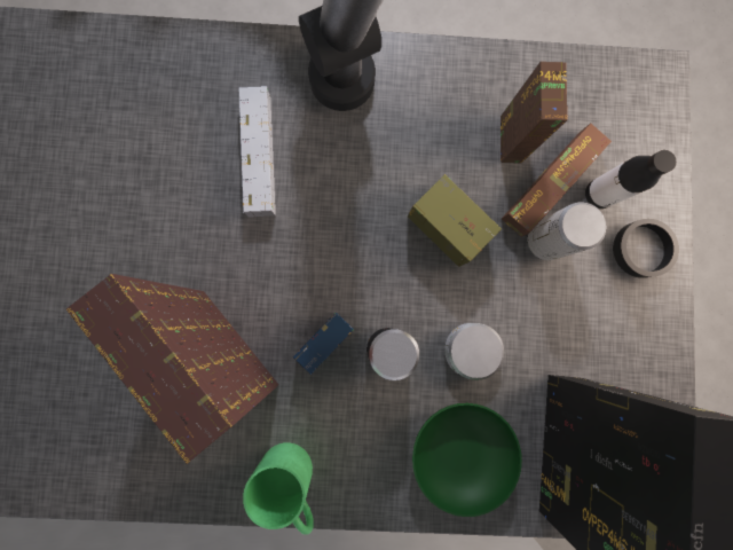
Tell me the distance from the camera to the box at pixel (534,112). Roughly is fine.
Its depth is about 0.62 meters.
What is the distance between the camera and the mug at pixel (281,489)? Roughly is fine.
About 0.70 meters from the camera.
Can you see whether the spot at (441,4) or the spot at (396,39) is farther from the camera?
The spot at (441,4) is deeper.
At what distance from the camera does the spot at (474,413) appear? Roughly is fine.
The depth is 0.71 meters.
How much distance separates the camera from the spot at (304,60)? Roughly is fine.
Roughly 0.77 meters from the viewpoint.
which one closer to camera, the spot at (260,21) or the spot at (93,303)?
Looks like the spot at (93,303).
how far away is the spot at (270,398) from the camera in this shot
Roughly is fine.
Somewhere near 0.72 meters.
